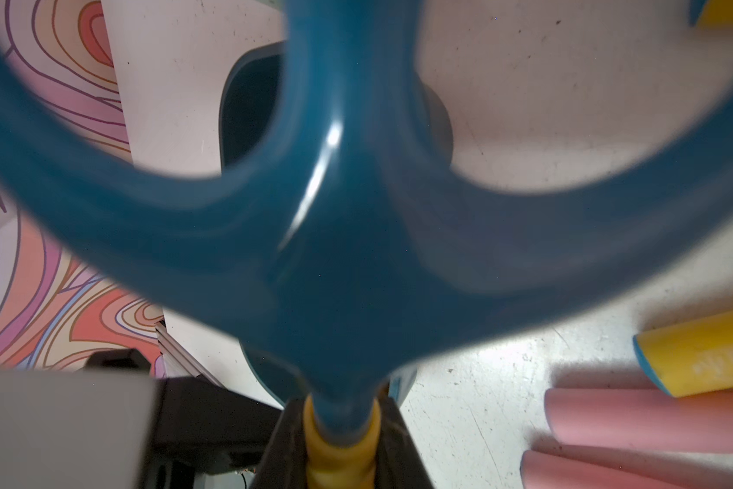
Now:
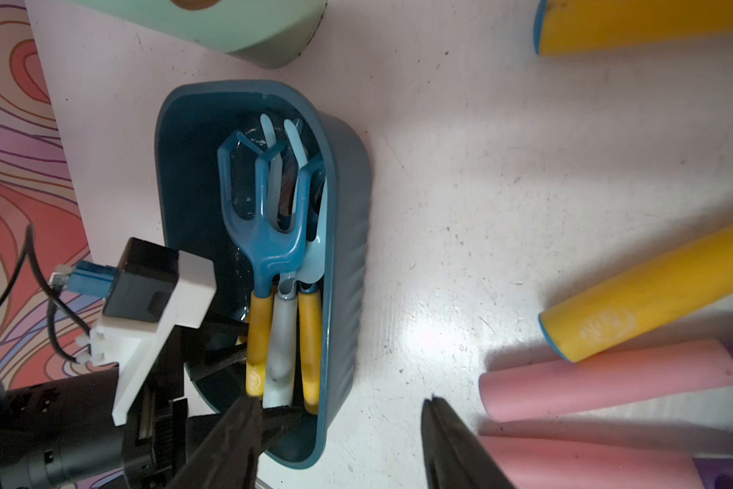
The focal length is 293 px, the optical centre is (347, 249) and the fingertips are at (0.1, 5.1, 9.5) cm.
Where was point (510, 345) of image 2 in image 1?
[586, 363]
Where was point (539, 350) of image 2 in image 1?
[622, 374]
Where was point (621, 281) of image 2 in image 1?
out of view
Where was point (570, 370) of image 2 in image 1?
[668, 404]
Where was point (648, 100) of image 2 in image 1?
out of view
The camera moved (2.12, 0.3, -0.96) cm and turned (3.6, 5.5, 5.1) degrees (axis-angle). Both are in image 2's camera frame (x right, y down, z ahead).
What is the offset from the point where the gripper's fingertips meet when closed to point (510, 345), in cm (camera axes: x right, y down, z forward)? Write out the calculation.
In image 1: (586, 363)
Lens distortion: small
With the camera's turn undone = (586, 363) rotated by (-3.6, -5.5, -5.1) degrees = (557, 356)
Parallax in x = 557 - 510 = 47 px
Pixels from centre = 557 - 347 = 210 px
Depth = (focal length * move right - pixels from centre * move ahead) / parallax = (293 * 2.12 - 210 * (-0.96)) / 47 = (621.16 - (-201.6)) / 47 = 822.76 / 47 = 17.5 cm
Right of the camera: about 9.7 cm
Down from the camera: about 5.4 cm
Offset = (right, down, depth) - fingertips = (9.7, 5.4, 17.5) - (0.1, 5.1, 9.5) = (9.6, 0.3, 8.0) cm
Would closing now pinch that exact spot? no
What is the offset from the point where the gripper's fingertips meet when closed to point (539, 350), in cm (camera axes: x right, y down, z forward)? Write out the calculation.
In image 1: (622, 374)
Lens distortion: small
With the camera's turn undone = (622, 374) rotated by (-3.6, -5.5, -5.1) degrees = (589, 362)
Parallax in x = 589 - 539 = 50 px
Pixels from centre = 589 - 347 = 242 px
Depth = (focal length * move right - pixels from centre * move ahead) / parallax = (293 * 2.12 - 242 * (-0.96)) / 50 = (621.16 - (-232.32)) / 50 = 853.48 / 50 = 17.1 cm
Right of the camera: about 11.2 cm
Down from the camera: about 5.5 cm
Offset = (right, down, depth) - fingertips = (11.2, 5.5, 17.1) - (0.1, 5.1, 9.5) = (11.1, 0.4, 7.6) cm
Would closing now pinch that exact spot? no
